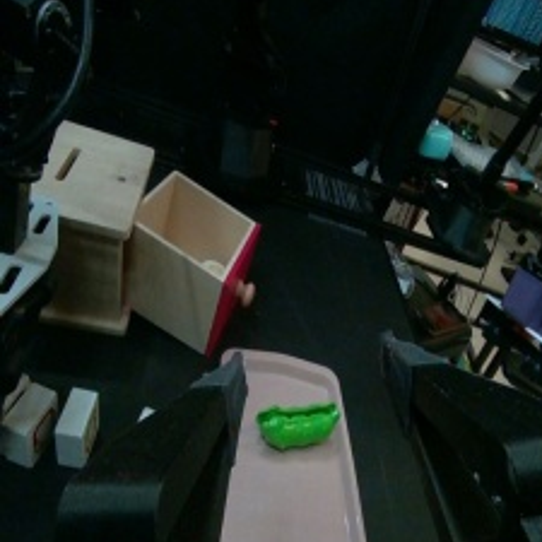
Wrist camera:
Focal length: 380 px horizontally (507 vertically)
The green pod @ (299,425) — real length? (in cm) approximately 8.1 centimetres
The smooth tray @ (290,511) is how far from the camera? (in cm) approximately 36.3 centimetres
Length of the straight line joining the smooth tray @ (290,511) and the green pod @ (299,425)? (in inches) approximately 2.5 inches
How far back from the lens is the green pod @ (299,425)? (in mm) approximately 391 millimetres
